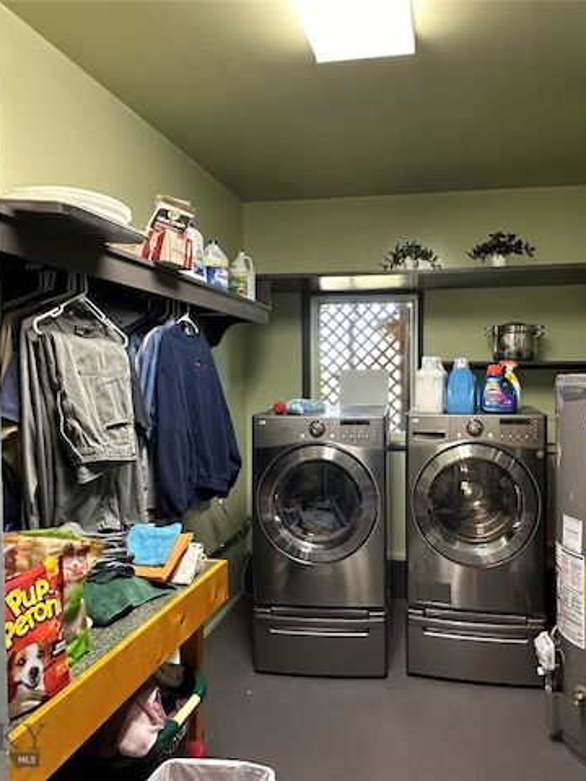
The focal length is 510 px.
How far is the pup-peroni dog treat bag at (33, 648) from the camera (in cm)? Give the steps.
Edges: (32, 567), (38, 706)
Physical size ≈ 24.7 cm
Apparent size = √((38 - 32)² + (706 - 567)²) = 139 px
Distance = focal length · physical size / apparent size = 510 · 24.7 / 139 = 90.6 cm
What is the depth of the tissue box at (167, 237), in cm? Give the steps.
Edges: (167, 196), (167, 267)
Physical size ≈ 24.6 cm
Apparent size = 267 - 196 = 71 px
Distance = focal length · physical size / apparent size = 510 · 24.6 / 71 = 176.7 cm
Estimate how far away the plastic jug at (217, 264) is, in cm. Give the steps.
Edges: (216, 241), (216, 287)
Physical size ≈ 19.7 cm
Apparent size = 287 - 241 = 46 px
Distance = focal length · physical size / apparent size = 510 · 19.7 / 46 = 218.4 cm
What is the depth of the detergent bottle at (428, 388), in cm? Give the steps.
Edges: (432, 356), (428, 413)
Physical size ≈ 28.0 cm
Apparent size = √((432 - 428)² + (413 - 356)²) = 57 px
Distance = focal length · physical size / apparent size = 510 · 28.0 / 57 = 250.5 cm
